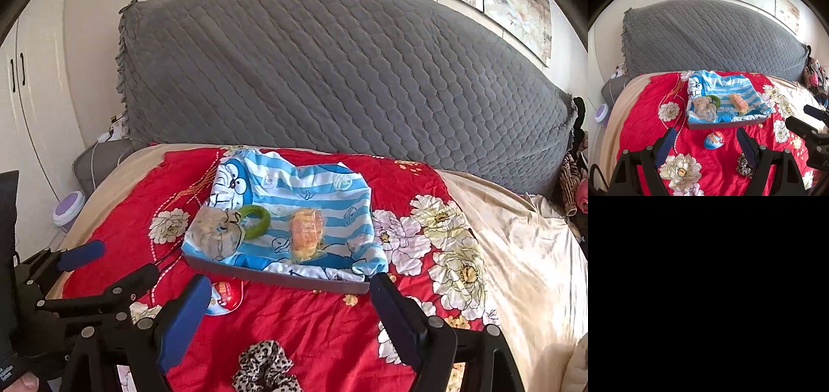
From the viewpoint of this photo, the crumpled cream scrunchie @ (704,108) is 28.0 centimetres away.
Comparing the spot at (735,39) with the glossy red blanket @ (651,120), the object at greater depth is the spot at (735,39).
Between the spot at (742,90) and the wrapped orange snack bar @ (738,103), the one that lies farther from the camera is the spot at (742,90).
The camera sees the spot at (762,110) at a depth of 31.7 centimetres.
The spot at (732,47) appears at a camera distance of 56.6 centimetres.
Straight-line distance, the wrapped orange snack bar @ (738,103) to the glossy red blanket @ (651,120): 32.2 centimetres.
The distance from the camera to the spot at (647,45) comes out to 44.5 centimetres.
